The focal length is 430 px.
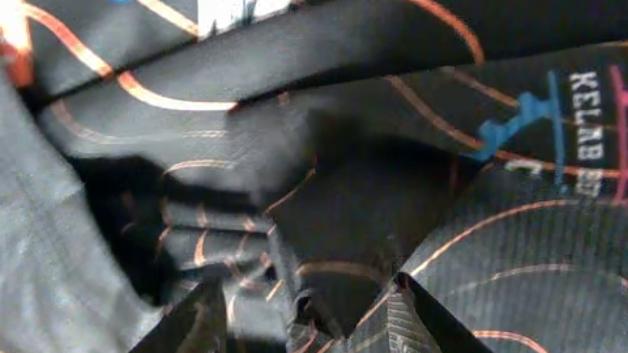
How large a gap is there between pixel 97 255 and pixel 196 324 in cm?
6.2

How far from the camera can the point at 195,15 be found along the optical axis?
0.095 metres

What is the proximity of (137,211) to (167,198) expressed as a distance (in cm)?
1.1

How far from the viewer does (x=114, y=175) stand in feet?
0.394

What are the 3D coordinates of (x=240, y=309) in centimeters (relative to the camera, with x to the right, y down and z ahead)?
(-2.3, 4.1, 13.4)

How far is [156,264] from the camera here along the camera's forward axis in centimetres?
12.7

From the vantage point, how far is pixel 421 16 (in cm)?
8.7

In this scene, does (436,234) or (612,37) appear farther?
(436,234)

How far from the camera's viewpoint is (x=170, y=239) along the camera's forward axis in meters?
0.124

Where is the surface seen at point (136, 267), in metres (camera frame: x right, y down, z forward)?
(-0.053, 0.027, 0.125)

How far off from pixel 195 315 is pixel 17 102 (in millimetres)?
82

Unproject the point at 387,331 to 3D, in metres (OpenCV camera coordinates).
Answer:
(0.020, 0.042, 0.118)

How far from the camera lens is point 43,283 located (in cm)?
12.6

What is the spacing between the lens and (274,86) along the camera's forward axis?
98 millimetres

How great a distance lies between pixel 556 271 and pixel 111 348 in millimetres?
133

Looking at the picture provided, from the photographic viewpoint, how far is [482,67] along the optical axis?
0.088 meters

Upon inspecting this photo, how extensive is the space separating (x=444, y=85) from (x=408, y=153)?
0.056 feet

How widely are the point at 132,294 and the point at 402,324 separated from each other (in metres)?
0.078

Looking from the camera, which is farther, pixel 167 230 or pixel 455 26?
pixel 167 230

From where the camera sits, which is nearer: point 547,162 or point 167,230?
point 547,162

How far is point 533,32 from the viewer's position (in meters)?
0.086
